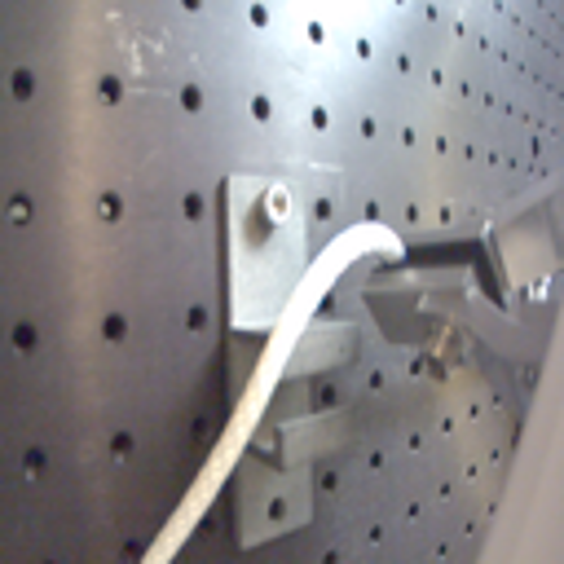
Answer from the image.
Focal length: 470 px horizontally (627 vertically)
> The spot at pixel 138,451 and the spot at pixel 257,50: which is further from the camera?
The spot at pixel 257,50
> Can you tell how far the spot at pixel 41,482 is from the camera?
About 0.104 metres
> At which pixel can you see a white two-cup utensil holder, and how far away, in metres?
This image doesn't seem to have a white two-cup utensil holder in it.
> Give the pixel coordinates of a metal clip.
270,270
